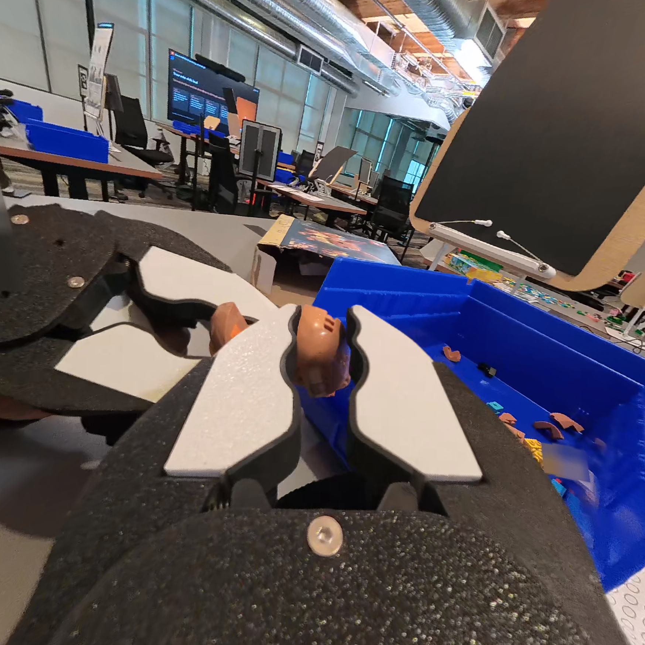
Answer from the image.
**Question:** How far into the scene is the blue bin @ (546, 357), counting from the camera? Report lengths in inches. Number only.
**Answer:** 13.8

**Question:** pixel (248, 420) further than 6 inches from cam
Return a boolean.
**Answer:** False

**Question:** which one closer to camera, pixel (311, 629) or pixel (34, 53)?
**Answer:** pixel (311, 629)

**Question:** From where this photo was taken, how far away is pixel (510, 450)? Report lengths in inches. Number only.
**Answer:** 2.7

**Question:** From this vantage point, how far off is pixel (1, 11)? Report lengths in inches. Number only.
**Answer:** 175.1

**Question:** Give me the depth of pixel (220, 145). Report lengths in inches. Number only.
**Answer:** 90.0

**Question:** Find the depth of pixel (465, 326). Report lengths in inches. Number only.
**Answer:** 16.4

